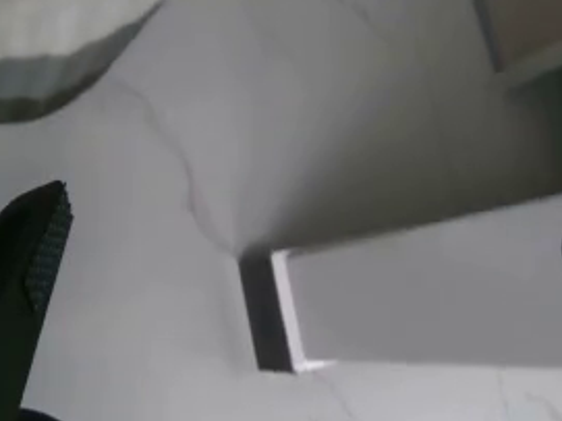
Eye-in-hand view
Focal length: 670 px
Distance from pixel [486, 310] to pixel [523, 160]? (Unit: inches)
Roughly 28.6in.
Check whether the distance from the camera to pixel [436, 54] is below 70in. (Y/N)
Y
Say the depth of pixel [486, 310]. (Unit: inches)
20.9in, roughly.
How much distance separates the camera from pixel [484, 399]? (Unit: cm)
It's about 104.8cm away.
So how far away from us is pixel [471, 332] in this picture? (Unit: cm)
Maybe 54.8cm.
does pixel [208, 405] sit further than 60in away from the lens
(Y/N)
N
